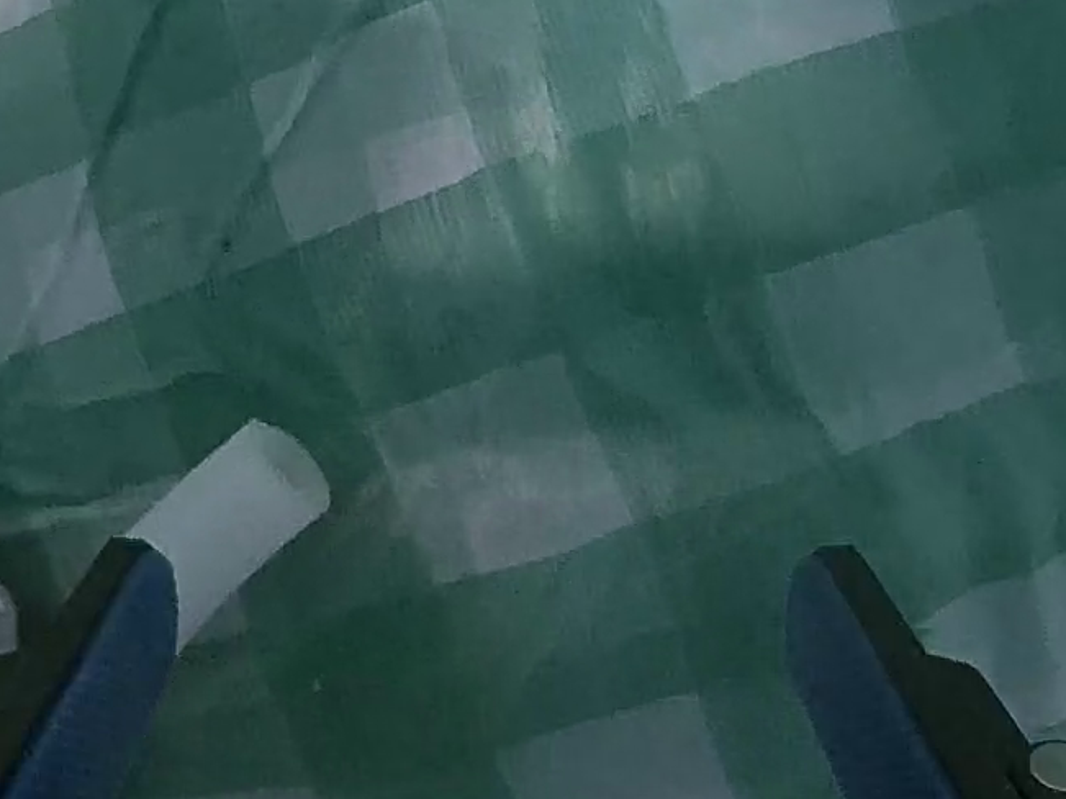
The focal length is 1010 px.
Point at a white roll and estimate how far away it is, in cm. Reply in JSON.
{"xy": [223, 523], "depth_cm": 15.3}
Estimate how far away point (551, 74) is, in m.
0.156
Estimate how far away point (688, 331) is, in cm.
15.3
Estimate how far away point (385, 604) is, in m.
0.162
